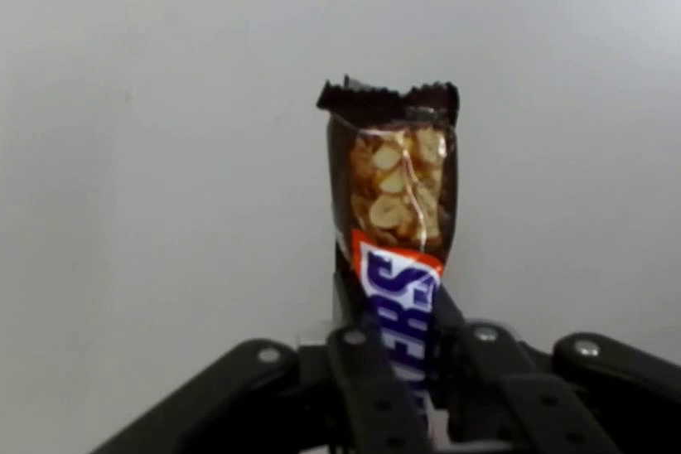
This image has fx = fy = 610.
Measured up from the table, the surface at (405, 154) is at 12 cm.
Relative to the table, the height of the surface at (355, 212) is 12 cm.
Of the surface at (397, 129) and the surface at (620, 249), the surface at (620, 249) is lower.
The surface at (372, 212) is 13 cm above the table.
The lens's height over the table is 26 cm.
